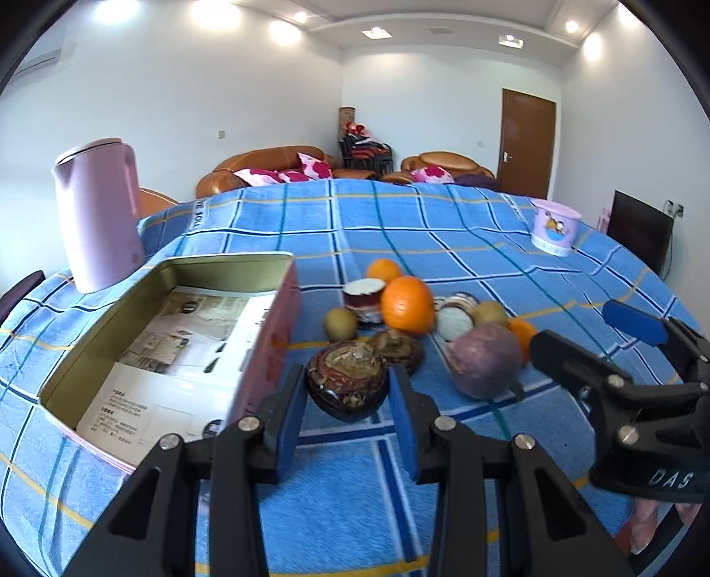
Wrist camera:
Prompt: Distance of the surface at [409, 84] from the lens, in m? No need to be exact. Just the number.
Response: 3.12

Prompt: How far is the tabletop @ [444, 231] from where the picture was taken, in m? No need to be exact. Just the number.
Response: 0.42

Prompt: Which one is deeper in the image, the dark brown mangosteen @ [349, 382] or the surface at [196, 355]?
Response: surface at [196, 355]

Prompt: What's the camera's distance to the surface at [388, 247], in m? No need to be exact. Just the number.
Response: 0.36

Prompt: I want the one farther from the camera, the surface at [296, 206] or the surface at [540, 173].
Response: surface at [540, 173]

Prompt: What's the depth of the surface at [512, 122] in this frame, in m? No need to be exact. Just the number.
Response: 2.83

